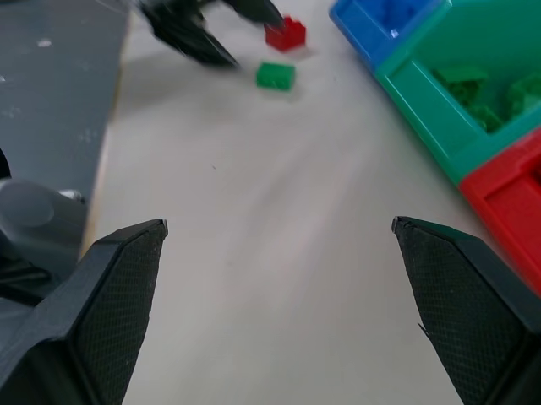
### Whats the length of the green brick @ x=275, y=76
3.3 centimetres end to end.

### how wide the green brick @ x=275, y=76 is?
Just about 2.2 centimetres.

